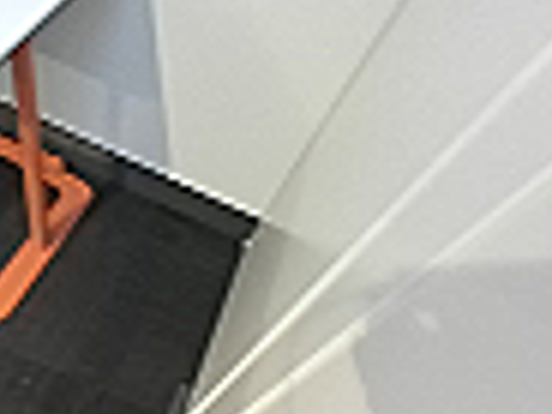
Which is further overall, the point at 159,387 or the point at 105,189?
the point at 105,189

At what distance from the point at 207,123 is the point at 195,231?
311 millimetres

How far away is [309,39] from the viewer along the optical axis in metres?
1.021

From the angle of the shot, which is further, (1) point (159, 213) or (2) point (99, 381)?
(1) point (159, 213)

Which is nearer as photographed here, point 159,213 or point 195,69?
point 195,69

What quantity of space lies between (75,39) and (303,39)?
18.51 inches

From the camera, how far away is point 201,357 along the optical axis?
3.836 feet

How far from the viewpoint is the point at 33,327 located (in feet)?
3.460

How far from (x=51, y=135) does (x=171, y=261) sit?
42.2 centimetres

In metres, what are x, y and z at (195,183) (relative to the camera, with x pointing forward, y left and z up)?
(1.314, 0.200, 0.058)

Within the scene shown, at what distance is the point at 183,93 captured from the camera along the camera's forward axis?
114.3cm

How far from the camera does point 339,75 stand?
105.6 centimetres

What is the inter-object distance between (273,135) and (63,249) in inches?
21.16

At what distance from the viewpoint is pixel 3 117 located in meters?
1.275

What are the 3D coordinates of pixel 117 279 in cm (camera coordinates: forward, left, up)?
(119.8, 36.4, -16.5)

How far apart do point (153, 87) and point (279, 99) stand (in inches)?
10.69

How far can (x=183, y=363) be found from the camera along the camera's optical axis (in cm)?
114.4

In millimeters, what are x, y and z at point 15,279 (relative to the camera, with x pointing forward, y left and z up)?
(1090, 553, -152)

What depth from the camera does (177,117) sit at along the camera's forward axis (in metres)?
1.190

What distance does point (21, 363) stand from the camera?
3.299 ft

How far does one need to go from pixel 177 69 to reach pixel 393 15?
0.429 meters
